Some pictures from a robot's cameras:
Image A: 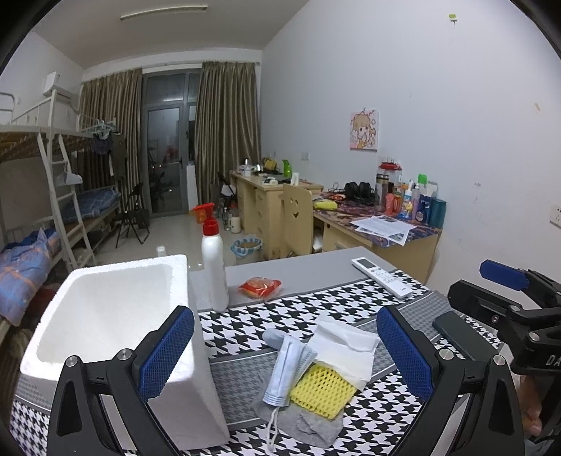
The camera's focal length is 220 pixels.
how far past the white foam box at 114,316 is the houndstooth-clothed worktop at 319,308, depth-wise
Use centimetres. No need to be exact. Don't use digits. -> Nineteen centimetres
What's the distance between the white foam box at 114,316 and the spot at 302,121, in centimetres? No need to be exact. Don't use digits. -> Two hundred forty-seven centimetres
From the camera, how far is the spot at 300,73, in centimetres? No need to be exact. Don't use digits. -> Two hundred thirteen centimetres
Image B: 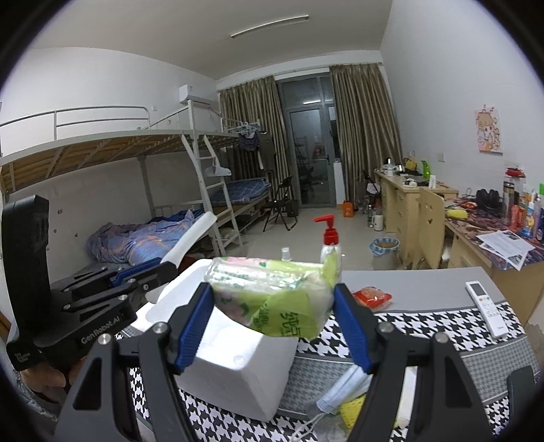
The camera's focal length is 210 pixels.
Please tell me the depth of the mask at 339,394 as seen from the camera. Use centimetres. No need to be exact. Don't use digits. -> Nineteen centimetres
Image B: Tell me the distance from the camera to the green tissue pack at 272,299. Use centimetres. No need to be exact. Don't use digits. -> Ten centimetres
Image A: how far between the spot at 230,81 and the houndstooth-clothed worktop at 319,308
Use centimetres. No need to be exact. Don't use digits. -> Three hundred ninety-seven centimetres
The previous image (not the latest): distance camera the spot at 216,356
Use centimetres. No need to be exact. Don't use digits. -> Twenty-nine centimetres
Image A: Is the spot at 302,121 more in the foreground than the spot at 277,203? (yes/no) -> No
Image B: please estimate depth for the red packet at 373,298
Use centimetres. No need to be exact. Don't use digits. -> Thirty-eight centimetres
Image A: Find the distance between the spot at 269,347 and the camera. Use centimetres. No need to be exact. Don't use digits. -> Thirty-one centimetres
